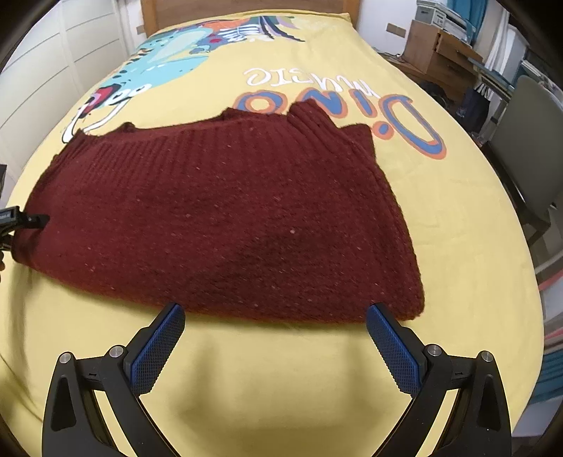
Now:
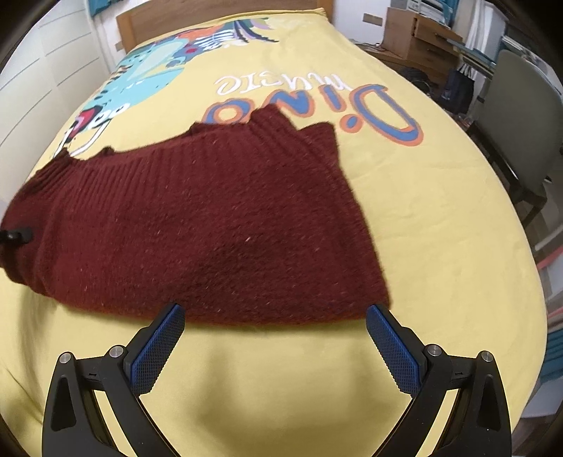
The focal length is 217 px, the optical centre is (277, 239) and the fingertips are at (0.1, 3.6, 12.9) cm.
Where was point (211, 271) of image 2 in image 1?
[251, 262]
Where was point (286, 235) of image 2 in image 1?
[330, 232]
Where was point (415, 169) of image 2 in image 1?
[439, 182]
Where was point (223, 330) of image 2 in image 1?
[252, 326]
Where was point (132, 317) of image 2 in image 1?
[147, 306]
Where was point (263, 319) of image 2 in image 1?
[303, 316]
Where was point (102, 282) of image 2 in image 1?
[116, 264]
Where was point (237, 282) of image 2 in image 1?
[279, 275]
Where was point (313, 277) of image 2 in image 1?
[354, 276]
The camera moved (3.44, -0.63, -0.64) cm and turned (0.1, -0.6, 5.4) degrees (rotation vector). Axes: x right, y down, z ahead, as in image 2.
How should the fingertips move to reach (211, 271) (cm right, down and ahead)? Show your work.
Same point in image 1: (251, 262)
Lens distortion: small
With the camera's turn undone = (251, 262) rotated by (-0.1, 0.6, -5.4) degrees = (256, 265)
Disparity in x = 256 - 211 = 45 px
Pixels from centre = 256 - 277 = -21 px
Depth = (focal length * move right - pixels from centre * move ahead) / disparity = (217 * 3.44 - (-21) * (-0.64)) / 45 = (746.48 - 13.44) / 45 = 733.04 / 45 = 16.3 cm
Right of the camera ≈ -5.2 cm
Down from the camera ≈ 2.5 cm
Offset = (right, down, depth) - fingertips = (-5.2, 2.5, 16.3) - (0.1, 3.6, 12.9) = (-5.3, -1.1, 3.4) cm
Would the fingertips close on that exact spot? no
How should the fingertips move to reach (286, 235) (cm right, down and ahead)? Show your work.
Same point in image 1: (330, 232)
Lens distortion: small
With the camera's turn undone = (330, 232) rotated by (-0.1, 0.6, -5.4) degrees = (332, 227)
Disparity in x = 332 - 286 = 46 px
Pixels from centre = 332 - 277 = 55 px
Depth = (focal length * move right - pixels from centre * move ahead) / disparity = (217 * 3.44 - 55 * (-0.64)) / 46 = (746.48 - (-35.2)) / 46 = 781.68 / 46 = 17.0 cm
Right of the camera = (x - centre x) * depth / focal length = (286 - 277) * 17.0 / 217 = 0.7 cm
Down from the camera = (y - centre y) * depth / focal length = (235 - 239) * 17.0 / 217 = -0.3 cm
Offset = (right, down, depth) - fingertips = (0.7, -0.3, 17.0) - (0.1, 3.6, 12.9) = (0.6, -3.9, 4.1) cm
Would the fingertips close on that exact spot? no
